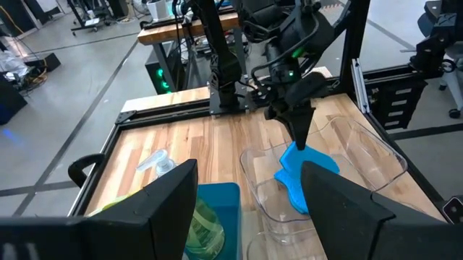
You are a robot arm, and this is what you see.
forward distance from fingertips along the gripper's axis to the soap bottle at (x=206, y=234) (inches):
8.1
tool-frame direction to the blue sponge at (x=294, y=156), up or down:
down
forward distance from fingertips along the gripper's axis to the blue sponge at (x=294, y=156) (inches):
12.4
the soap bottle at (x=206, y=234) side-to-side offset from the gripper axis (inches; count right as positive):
-2.1
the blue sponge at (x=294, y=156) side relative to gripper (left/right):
right
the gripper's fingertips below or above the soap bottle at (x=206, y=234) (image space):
above
